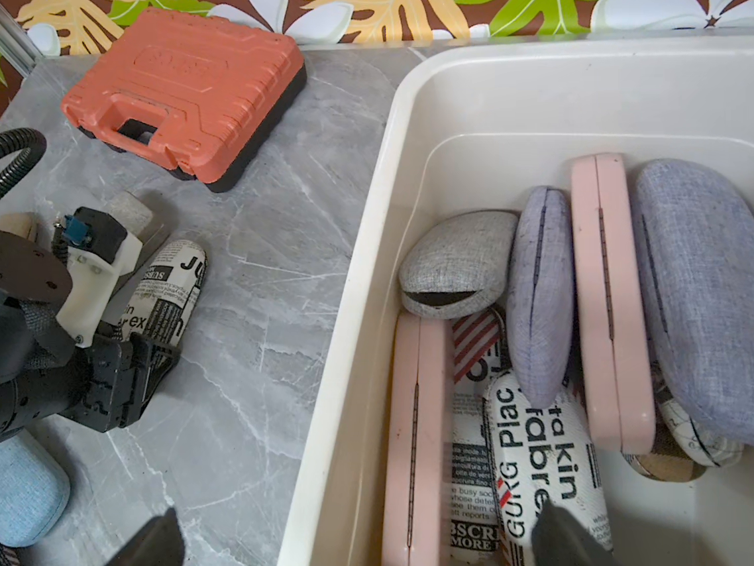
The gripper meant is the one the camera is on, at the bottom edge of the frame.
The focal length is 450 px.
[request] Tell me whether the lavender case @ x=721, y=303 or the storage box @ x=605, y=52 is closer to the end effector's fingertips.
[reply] The lavender case.
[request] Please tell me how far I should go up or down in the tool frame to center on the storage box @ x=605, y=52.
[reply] Up: 8.6 cm.
